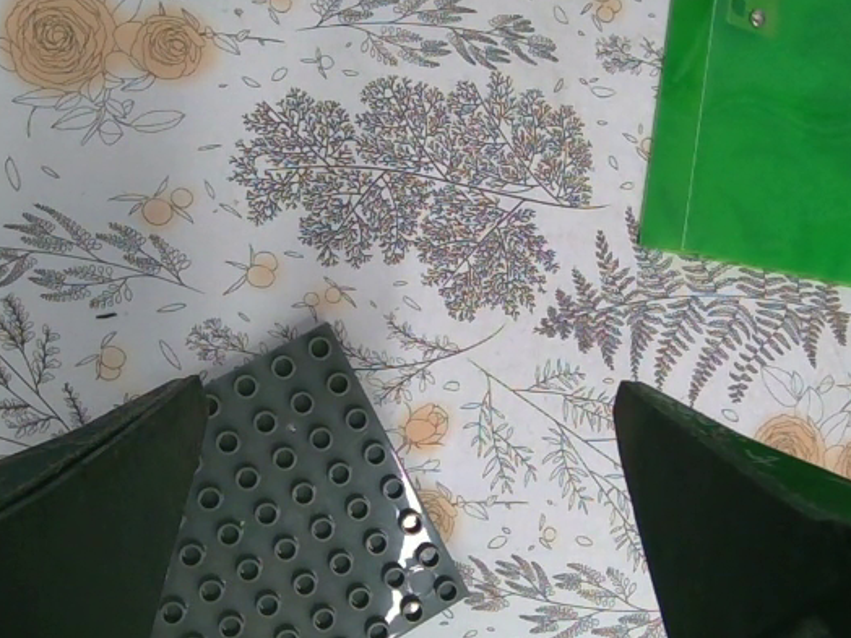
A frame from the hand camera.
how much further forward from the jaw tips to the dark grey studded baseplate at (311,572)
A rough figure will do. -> 16 mm.
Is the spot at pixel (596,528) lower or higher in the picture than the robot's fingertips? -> Lower.
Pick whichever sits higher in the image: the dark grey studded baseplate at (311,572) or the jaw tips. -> The jaw tips.
